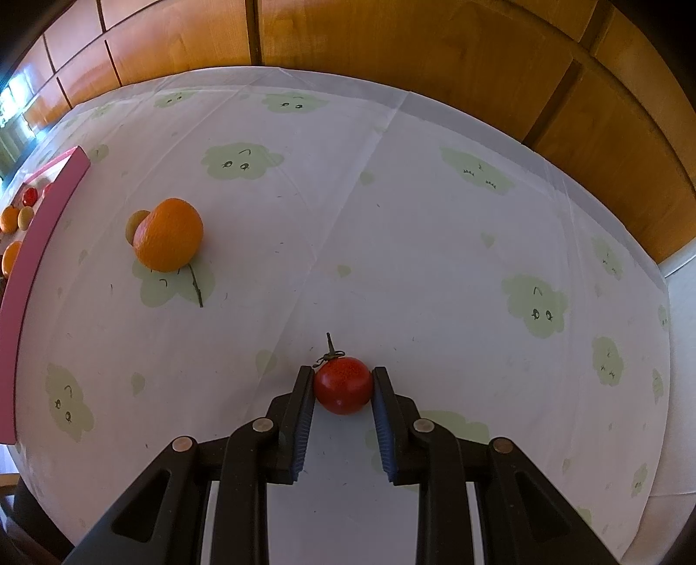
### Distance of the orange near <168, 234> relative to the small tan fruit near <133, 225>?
about 4.8 cm

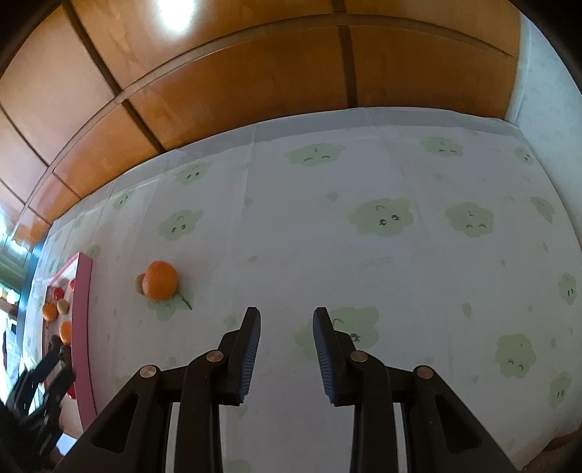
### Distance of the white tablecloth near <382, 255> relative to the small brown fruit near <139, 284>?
about 25.2 cm

